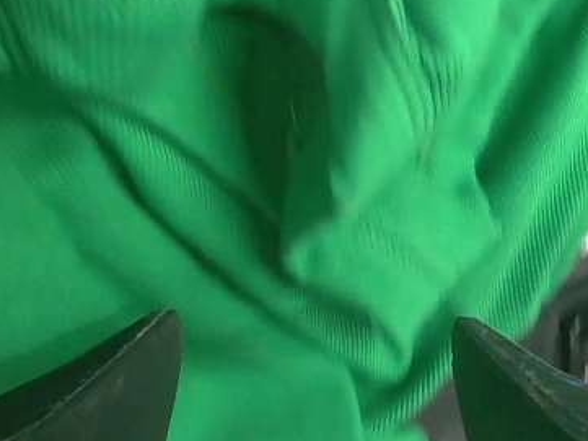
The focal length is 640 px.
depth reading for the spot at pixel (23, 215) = 0.128 m
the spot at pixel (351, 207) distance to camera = 0.123 m
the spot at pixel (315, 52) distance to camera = 0.124 m
